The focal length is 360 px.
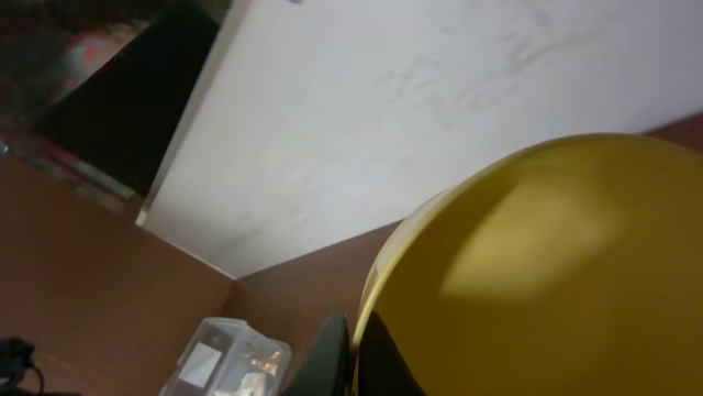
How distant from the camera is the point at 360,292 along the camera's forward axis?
58.0 centimetres

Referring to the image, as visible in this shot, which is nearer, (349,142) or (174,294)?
(349,142)

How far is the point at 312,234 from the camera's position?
2.555 feet

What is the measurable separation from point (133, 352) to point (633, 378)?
1.21 metres

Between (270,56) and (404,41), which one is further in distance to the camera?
(270,56)

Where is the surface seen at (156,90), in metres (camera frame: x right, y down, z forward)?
(-0.684, -0.380, 1.262)

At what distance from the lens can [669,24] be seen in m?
0.28

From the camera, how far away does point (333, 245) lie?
0.77 metres

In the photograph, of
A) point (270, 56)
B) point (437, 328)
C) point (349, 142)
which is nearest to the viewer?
point (437, 328)

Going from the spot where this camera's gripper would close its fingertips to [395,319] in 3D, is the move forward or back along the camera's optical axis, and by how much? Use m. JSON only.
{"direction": "forward", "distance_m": 0.022}

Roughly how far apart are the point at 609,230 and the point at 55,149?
135.0 cm

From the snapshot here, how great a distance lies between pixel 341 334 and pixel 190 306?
122.5 centimetres

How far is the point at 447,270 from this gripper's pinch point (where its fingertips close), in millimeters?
49

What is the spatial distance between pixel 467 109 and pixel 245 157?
0.39 m

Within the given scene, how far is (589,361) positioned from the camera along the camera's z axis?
129 millimetres

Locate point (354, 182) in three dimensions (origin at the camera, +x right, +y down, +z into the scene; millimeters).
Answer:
(9, -25, 579)

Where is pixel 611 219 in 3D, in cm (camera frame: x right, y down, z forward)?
(9.0, 0.7, 12.1)

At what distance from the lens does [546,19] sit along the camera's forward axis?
11.96 inches

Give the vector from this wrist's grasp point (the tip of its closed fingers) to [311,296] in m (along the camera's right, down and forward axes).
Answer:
(-0.074, 0.162, 0.617)

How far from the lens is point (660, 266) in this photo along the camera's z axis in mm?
119

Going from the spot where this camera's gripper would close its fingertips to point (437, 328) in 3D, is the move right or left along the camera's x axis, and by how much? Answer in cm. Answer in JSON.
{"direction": "right", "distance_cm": 3.2}

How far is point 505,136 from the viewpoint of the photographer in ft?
1.36

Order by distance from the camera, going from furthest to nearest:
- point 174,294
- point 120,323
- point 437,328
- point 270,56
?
point 174,294, point 120,323, point 270,56, point 437,328

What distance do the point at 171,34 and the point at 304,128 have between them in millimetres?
1179

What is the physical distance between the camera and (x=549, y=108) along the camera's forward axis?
367 millimetres

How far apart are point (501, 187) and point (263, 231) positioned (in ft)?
2.55

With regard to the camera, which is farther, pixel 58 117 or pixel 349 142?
pixel 58 117
